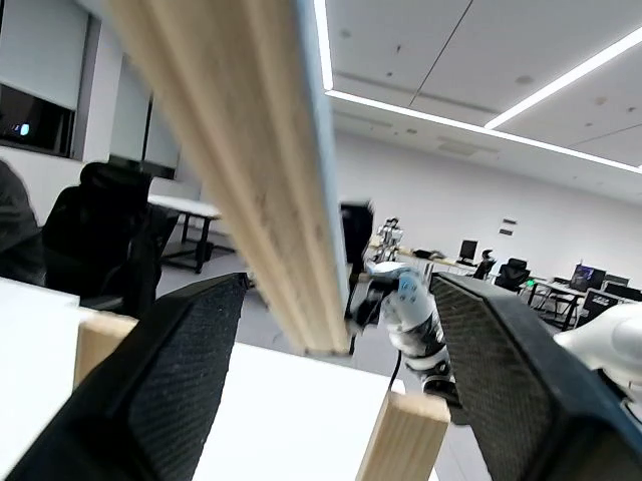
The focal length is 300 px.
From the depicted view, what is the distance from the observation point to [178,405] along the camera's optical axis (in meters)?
0.06

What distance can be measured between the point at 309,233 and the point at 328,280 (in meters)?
0.03

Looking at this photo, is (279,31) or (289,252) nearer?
(279,31)

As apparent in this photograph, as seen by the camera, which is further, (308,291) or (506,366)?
(308,291)

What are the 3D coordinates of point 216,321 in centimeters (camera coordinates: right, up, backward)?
(-3.0, -1.6, -7.9)

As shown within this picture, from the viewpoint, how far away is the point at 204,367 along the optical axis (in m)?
0.07

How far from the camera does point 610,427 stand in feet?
0.14

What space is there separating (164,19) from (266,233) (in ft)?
0.20

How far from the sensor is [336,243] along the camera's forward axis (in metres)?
0.12

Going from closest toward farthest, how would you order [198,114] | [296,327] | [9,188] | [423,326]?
[198,114]
[296,327]
[423,326]
[9,188]

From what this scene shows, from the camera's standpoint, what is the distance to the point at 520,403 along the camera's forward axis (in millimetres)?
57

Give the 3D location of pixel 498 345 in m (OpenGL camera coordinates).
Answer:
(0.035, -0.018, -0.063)

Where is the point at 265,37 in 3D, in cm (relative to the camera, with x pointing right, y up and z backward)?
(-1.4, 4.7, -6.4)

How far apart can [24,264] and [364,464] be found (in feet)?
3.87

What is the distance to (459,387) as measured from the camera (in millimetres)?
80

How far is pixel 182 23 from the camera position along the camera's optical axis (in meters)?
0.06

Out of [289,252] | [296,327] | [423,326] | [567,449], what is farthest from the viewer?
[423,326]

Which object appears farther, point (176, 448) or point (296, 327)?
point (296, 327)

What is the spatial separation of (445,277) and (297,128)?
58 mm

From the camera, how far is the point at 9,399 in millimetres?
406

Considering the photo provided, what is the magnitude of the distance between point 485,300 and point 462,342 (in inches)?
0.60

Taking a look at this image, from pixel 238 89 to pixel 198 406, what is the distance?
73 mm

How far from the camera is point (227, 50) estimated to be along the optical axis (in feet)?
0.21
